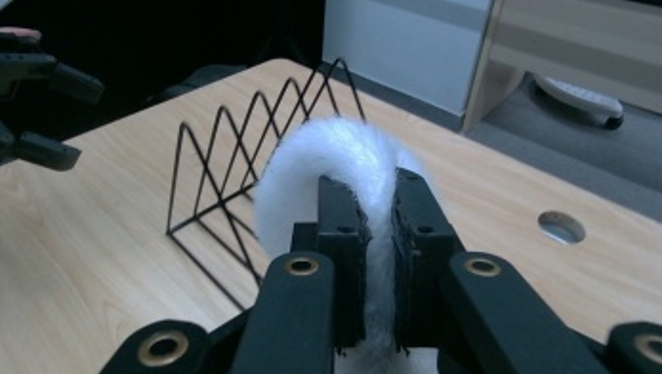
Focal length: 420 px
Of the fluffy white hat at x=331, y=165 and the surface at x=94, y=155, which lies nearer to the camera? Answer: fluffy white hat at x=331, y=165
Tell me by how much the surface at x=283, y=35 is farther from the camera than the surface at x=540, y=62. In centimetres, please. Answer: 26.9
If I'm looking through this camera, how far away is the surface at x=159, y=243, in centimetres? Answer: 42.4
